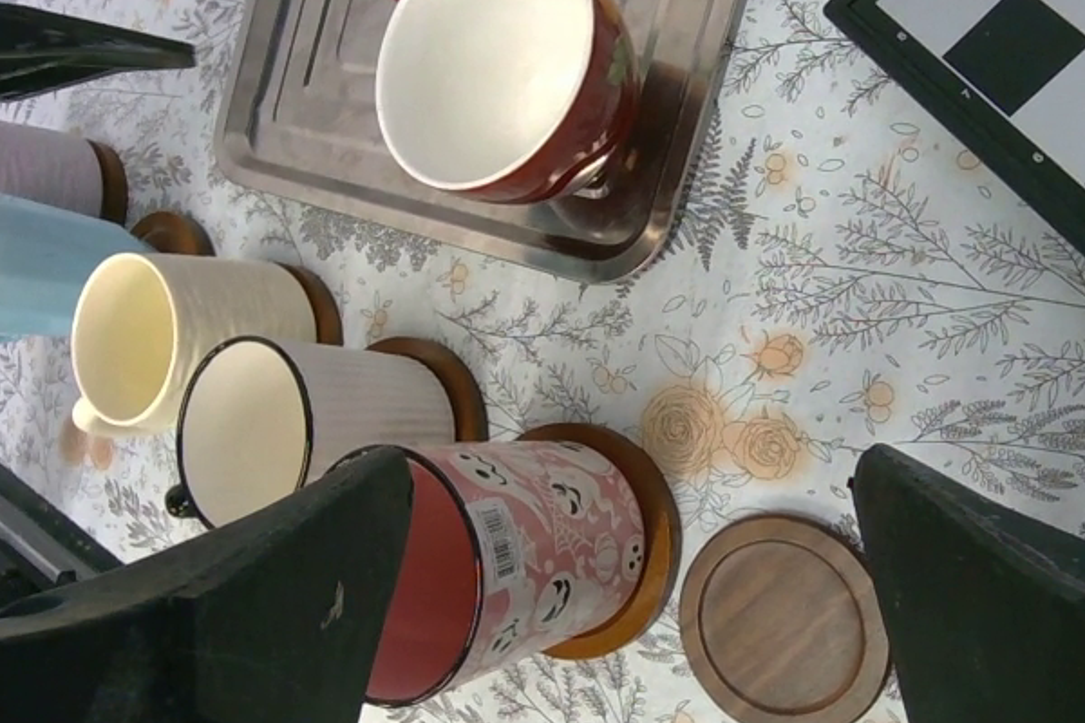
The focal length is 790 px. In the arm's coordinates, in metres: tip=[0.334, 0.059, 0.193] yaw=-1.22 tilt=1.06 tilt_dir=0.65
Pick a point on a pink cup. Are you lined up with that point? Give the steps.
Pink cup: at (496, 557)
Spot straight below the gripper: (858, 455)
Offset right in the image ~ -0.088 m
Offset up in the image ~ -0.032 m
Image right, in the arm's axes = (cos(yaw), sin(yaw)) = (cos(-1.22), sin(-1.22)) = (0.344, -0.939)
Image up, in the arm's axes = (-sin(yaw), cos(yaw)) = (0.939, 0.344)
Move = offset right * image right + offset up * image up = -0.088 * (0.344, -0.939) + (-0.032) * (0.939, 0.344) = (-0.060, 0.072) m
Goal = tip + move = (0.334, 0.059) + (-0.060, 0.072) = (0.274, 0.131) m
Length of the move = sqrt((-0.060)**2 + 0.072**2) = 0.094 m
Lined up (within 0.02 m)? 0.094 >= 0.02, so no
